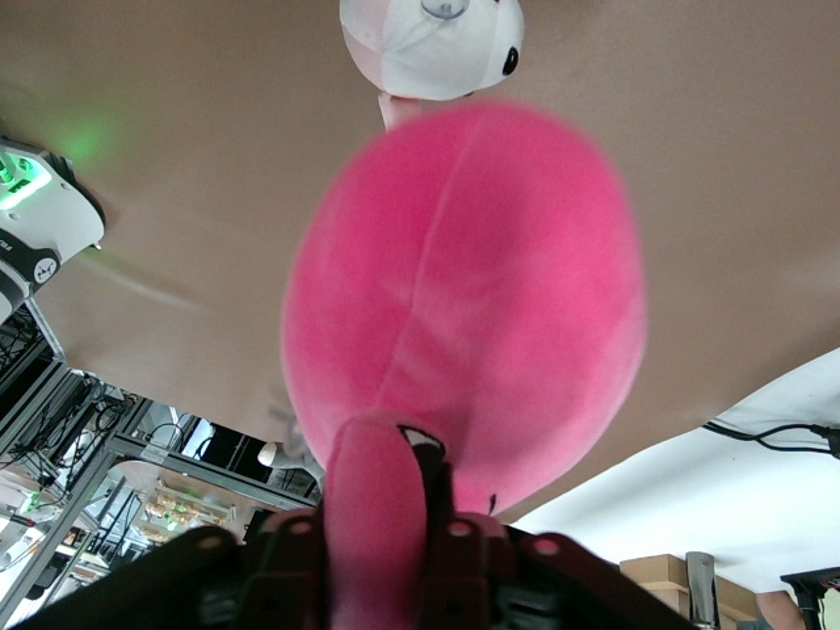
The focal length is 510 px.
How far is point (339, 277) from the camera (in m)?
0.17
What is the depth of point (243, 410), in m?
1.21
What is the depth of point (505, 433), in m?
0.17
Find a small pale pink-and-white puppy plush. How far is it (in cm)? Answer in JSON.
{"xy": [433, 38], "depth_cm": 28.7}
